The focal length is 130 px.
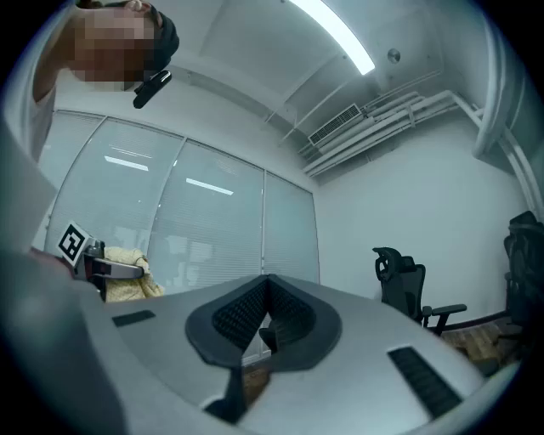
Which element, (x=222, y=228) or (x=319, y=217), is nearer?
(x=222, y=228)

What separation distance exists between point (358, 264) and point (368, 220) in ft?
2.249

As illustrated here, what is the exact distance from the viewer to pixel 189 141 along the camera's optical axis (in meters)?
1.237

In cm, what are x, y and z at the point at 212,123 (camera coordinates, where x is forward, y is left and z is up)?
(148.2, 83.7, 129.4)

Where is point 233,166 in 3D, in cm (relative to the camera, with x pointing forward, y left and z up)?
(151.6, 48.1, 61.1)

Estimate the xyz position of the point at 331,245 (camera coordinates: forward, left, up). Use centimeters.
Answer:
(206.5, -103.5, -52.2)

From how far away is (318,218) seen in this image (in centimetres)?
226.0

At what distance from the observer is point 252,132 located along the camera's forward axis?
1.902 m

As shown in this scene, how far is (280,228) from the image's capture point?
1.685m

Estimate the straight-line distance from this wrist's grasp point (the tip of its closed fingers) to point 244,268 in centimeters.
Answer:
126.1

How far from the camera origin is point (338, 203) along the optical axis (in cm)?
220.1

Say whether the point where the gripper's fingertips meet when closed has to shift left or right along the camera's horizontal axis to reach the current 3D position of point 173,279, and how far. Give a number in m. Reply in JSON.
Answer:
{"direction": "left", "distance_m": 0.795}

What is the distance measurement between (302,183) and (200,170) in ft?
5.568

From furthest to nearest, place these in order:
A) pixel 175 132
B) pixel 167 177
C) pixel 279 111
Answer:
pixel 279 111
pixel 175 132
pixel 167 177

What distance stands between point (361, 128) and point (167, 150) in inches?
99.95

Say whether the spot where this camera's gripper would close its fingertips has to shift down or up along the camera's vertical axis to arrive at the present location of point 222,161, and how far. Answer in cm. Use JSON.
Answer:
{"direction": "up", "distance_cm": 70.9}

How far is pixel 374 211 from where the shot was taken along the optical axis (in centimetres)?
164.5

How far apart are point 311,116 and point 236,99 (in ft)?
4.618

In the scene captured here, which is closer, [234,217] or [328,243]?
[234,217]

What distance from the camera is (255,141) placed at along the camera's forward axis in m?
1.882

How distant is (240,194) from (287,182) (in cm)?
91.6

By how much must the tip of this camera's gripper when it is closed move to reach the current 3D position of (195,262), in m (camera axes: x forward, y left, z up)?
(0.878, 0.659, -0.359)

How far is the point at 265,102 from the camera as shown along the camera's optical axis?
1.687m

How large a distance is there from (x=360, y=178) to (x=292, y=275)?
6.410ft

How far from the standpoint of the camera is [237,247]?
4.151 feet

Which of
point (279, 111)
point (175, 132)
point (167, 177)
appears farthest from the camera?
point (279, 111)

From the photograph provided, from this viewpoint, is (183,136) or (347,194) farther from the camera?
(347,194)
